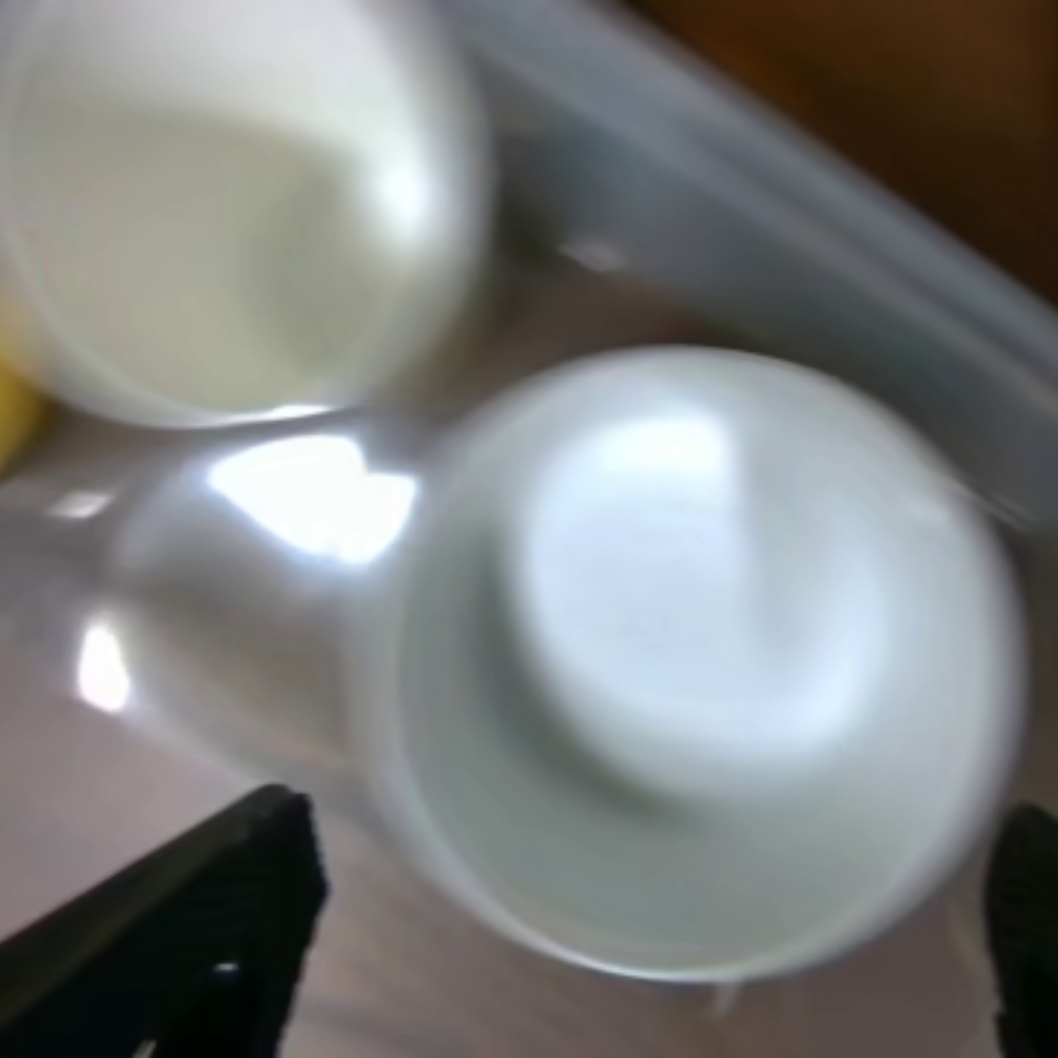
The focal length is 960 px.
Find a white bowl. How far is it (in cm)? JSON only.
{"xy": [692, 662], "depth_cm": 21.5}
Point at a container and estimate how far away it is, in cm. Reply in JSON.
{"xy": [77, 674], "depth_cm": 23.9}
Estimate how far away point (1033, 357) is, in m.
0.24
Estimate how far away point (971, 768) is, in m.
0.18
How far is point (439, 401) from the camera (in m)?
0.24
